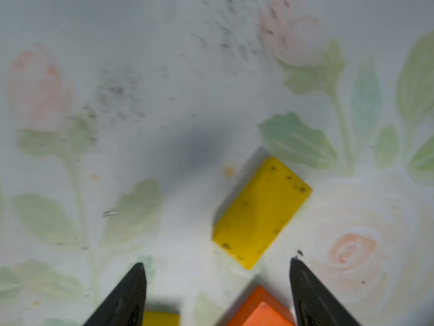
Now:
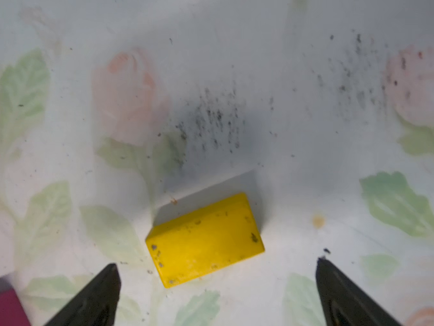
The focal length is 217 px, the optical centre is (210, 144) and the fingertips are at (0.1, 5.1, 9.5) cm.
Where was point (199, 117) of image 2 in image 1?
[102, 95]
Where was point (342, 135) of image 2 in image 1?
[233, 87]
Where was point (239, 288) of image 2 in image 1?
[170, 248]
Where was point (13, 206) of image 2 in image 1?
out of view
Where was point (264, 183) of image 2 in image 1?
[172, 145]
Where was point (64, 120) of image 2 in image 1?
out of view
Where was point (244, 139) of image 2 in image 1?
[147, 107]
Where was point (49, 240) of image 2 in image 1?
out of view
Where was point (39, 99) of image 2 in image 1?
out of view
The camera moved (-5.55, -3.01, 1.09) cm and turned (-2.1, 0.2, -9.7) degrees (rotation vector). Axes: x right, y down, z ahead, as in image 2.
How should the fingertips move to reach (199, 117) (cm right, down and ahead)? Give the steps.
In image 1: (102, 95)
Lens distortion: small
Without the rotation = (102, 95) rotated by (2.1, -0.2, 9.7) degrees = (111, 69)
Shift in x = 111 − 199 = -88 px
Pixels from centre = 111 − 210 = -99 px
Depth = (focal length × move right − pixels from centre × move ahead) / shift = (217 × (-5.55) − (-99) × 1.09) / (-88) = (-1204.35 − (-107.91)) / (-88) = -1096.44 / (-88) = 12.5 cm
Right of the camera ≈ -0.7 cm
Down from the camera ≈ -1.4 cm
Offset = (right, down, depth) − fingertips = (-0.7, -1.4, 12.5) − (0.1, 5.1, 9.5) = (-0.8, -6.5, 3.0) cm
Between the fingers? no
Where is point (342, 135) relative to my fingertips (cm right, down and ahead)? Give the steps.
In image 1: (233, 87)
Lens distortion: small
Without the rotation = (233, 87) rotated by (2.1, -0.2, 9.7) degrees = (243, 83)
Shift in x = 243 − 342 = -99 px
Pixels from centre = 243 − 210 = 33 px
Depth = (focal length × move right − pixels from centre × move ahead) / shift = (217 × (-5.55) − 33 × 1.09) / (-99) = (-1204.35 − 35.97) / (-99) = -1240.32 / (-99) = 12.5 cm
Right of the camera = (x − centre x) × depth / focal length = (342 − 210) × 12.5 / 217 = 7.6 cm
Down from the camera = (y − centre y) × depth / focal length = (135 − 144) × 12.5 / 217 = -0.5 cm
Offset = (right, down, depth) − fingertips = (7.6, -0.5, 12.5) − (0.1, 5.1, 9.5) = (7.5, -5.6, 3.0) cm
Between the fingers? no
